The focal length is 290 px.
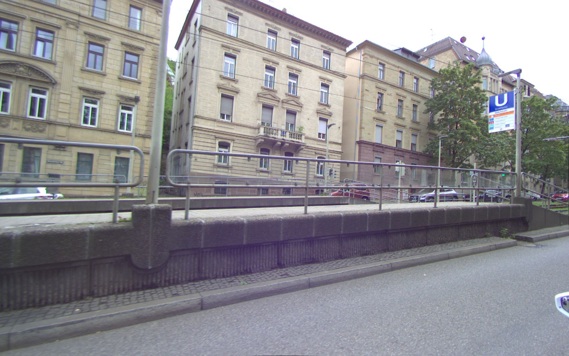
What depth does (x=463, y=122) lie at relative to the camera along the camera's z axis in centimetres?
2972

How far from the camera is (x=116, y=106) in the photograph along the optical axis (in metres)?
19.7

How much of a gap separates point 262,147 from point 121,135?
10574 millimetres

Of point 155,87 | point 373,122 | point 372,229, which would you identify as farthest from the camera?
point 373,122

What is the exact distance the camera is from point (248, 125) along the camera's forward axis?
80.1 ft

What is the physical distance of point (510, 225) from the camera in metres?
8.29

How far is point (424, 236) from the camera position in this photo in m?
6.33

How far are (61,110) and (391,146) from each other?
30.0 meters

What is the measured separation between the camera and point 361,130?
31.0 meters

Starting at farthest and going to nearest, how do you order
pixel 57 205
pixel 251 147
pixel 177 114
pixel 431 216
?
pixel 177 114 > pixel 251 147 > pixel 57 205 > pixel 431 216

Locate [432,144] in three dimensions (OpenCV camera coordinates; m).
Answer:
(15.94, -3.75, 31.96)

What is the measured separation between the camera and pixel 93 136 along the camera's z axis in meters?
18.9

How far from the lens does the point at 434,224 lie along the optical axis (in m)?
6.45

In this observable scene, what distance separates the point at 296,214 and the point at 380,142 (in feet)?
98.6

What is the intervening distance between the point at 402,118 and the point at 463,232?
29980mm

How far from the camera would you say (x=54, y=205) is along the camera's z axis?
30.7ft

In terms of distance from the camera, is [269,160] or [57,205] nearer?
[57,205]

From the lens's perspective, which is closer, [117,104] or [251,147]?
[117,104]

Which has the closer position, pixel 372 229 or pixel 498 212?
pixel 372 229

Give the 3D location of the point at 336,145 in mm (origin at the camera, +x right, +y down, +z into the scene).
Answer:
(4974, -3343, 29248)

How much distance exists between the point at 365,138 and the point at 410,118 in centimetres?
789

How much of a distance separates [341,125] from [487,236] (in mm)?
27455

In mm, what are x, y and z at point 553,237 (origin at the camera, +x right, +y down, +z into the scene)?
(7488, 1547, 8189)
